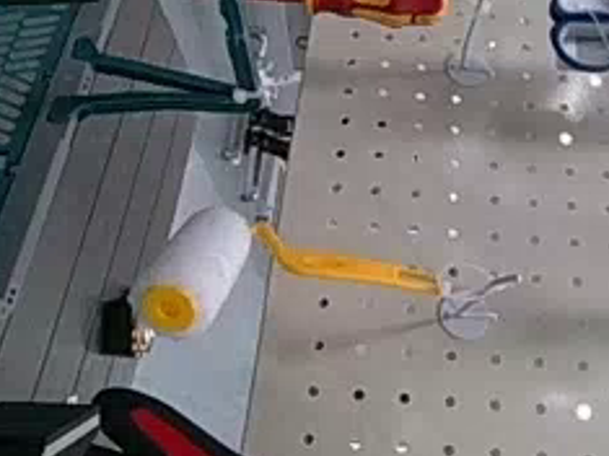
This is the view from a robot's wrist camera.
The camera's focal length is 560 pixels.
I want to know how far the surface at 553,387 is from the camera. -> About 13.8 inches from the camera.
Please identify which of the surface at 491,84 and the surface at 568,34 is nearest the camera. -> It's the surface at 568,34.
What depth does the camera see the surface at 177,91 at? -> 13.7 inches or so.
